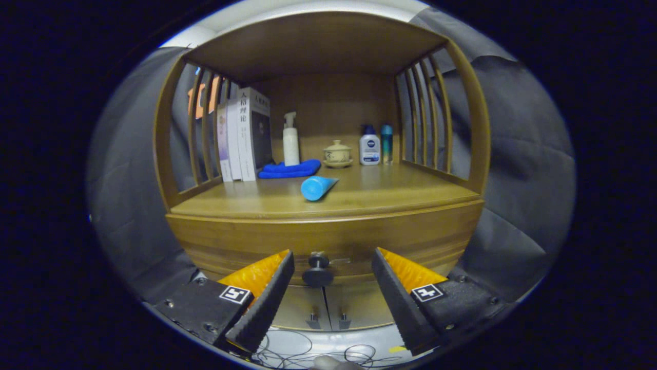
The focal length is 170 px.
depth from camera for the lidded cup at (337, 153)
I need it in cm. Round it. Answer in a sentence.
Along the camera's viewing axis, the lidded cup at (337, 153) is 42 centimeters out.
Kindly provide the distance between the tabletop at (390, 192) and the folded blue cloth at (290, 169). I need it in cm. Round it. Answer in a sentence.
Measured in 3D, the distance from the tabletop at (390, 192) to the folded blue cloth at (290, 169) is 23 centimeters.
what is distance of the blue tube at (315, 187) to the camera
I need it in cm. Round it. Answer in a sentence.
The blue tube at (315, 187) lies at roughly 21 centimeters from the camera.
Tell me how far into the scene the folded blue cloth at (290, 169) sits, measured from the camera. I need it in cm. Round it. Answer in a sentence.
Along the camera's viewing axis, the folded blue cloth at (290, 169) is 37 centimeters out.
